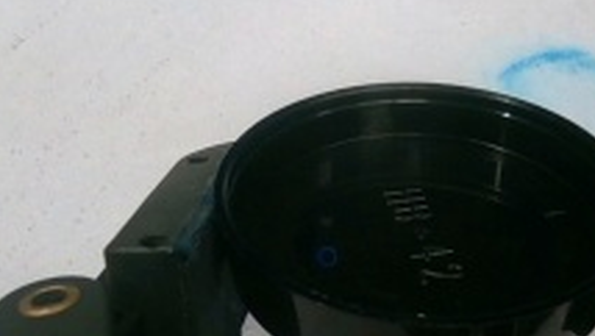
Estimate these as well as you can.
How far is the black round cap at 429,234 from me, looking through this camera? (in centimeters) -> 8.8 centimetres.
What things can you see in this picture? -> A round black dish-like part, a dark block with holes, a brass-coloured ring, a pale surface and a blue smudge.
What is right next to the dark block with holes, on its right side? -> A round, black, dish-like part.
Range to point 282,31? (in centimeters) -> 18.8 centimetres.
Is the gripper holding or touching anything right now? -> I can't tell, because no gripper fingers can be clearly made out in this view.
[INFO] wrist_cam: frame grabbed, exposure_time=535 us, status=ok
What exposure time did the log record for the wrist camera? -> 535 us
